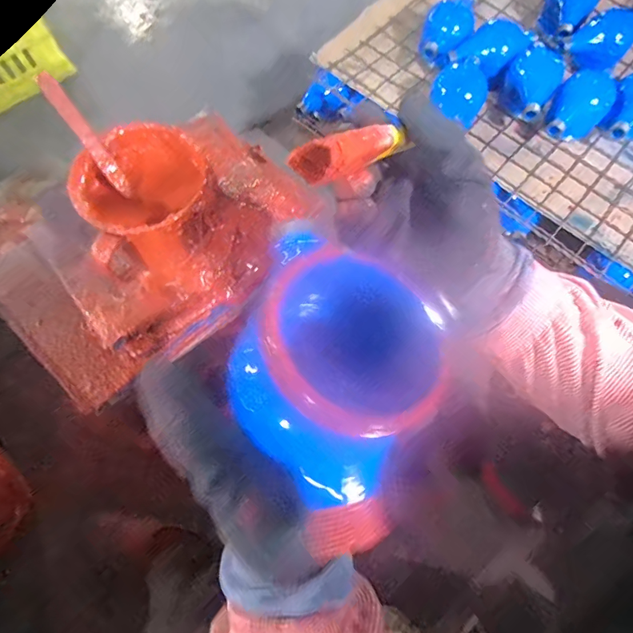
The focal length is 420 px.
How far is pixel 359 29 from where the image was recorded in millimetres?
752

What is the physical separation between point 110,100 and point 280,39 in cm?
43.3

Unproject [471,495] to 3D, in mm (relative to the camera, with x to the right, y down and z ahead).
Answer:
(260, 299, 695)

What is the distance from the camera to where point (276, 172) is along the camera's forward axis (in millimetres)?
580

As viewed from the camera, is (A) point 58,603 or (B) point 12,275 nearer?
(B) point 12,275

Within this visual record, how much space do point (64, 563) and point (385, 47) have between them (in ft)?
3.424

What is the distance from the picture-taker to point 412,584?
64.3 centimetres

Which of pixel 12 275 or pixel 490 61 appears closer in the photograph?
pixel 12 275

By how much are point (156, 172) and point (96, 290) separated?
0.489ft

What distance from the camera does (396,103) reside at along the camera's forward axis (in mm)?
704

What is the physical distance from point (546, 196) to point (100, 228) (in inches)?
24.47

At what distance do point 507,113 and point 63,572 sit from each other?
1.059 m

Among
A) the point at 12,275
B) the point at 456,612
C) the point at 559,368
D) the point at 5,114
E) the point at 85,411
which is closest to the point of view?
the point at 559,368

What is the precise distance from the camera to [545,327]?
27.1 centimetres

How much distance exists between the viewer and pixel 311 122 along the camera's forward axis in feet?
2.646

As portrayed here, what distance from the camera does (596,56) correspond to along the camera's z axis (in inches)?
27.34

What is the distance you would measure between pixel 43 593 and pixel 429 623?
0.587 m

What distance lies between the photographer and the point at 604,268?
2.008 ft

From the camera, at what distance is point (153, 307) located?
467 millimetres

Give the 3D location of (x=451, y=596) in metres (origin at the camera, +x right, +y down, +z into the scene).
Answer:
(0.207, 0.432, 0.640)

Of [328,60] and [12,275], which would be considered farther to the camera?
[328,60]

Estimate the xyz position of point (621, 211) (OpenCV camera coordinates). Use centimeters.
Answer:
(46.8, -16.1, 63.7)

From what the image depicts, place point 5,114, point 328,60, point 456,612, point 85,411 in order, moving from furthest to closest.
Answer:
point 5,114 → point 328,60 → point 456,612 → point 85,411
